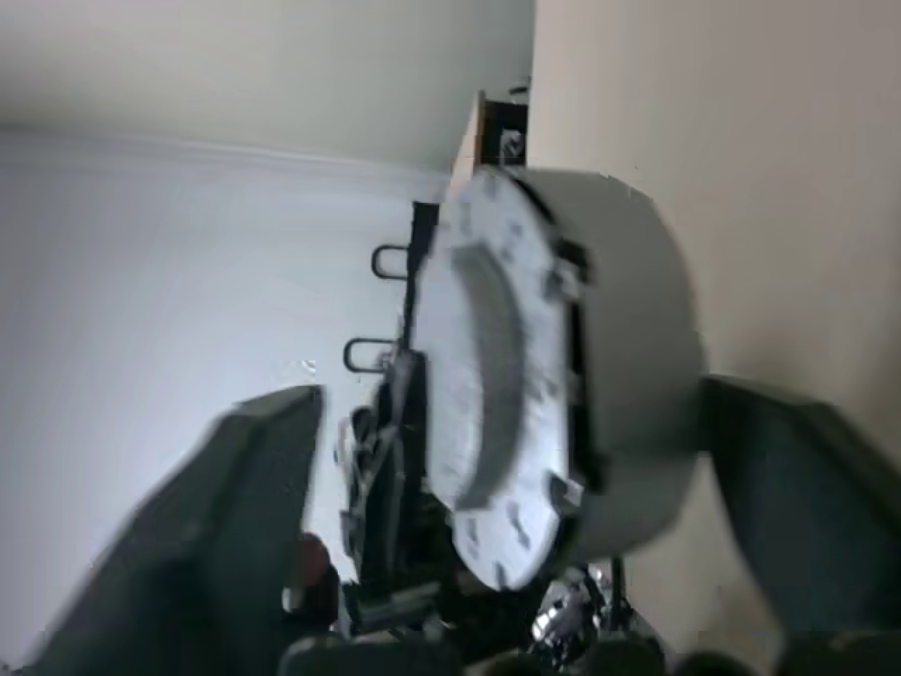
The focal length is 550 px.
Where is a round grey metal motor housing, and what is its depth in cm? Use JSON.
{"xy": [570, 386], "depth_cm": 8.3}
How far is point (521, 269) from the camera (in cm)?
9.6
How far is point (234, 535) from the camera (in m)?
0.063
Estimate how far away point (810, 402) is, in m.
0.079
